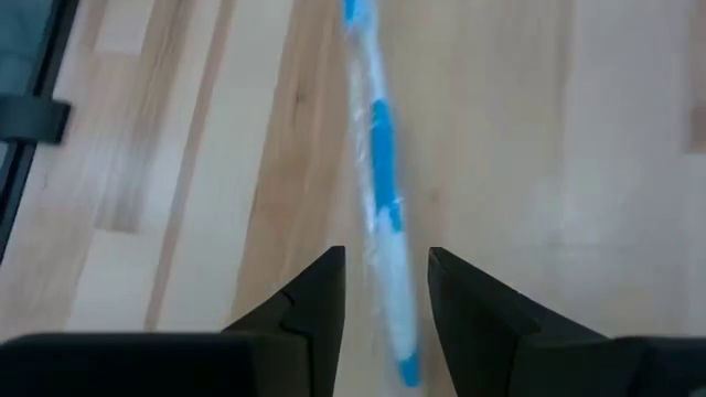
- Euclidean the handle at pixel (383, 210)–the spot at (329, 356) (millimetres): 80
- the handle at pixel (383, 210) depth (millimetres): 150
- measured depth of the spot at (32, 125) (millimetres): 199
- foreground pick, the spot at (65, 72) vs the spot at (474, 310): spot at (474, 310)
